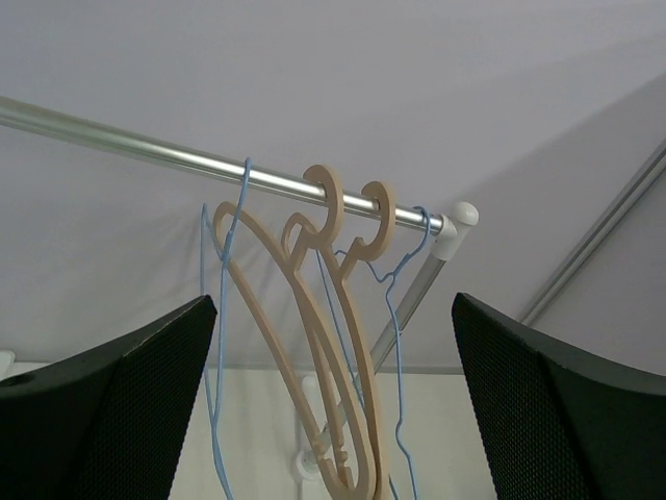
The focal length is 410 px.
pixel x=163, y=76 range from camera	49.0 cm
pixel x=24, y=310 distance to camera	64.4 cm
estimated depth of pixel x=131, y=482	9.0 cm
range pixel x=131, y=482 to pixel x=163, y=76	50.7 cm
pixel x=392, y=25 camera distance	52.0 cm
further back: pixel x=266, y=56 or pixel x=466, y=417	pixel x=466, y=417
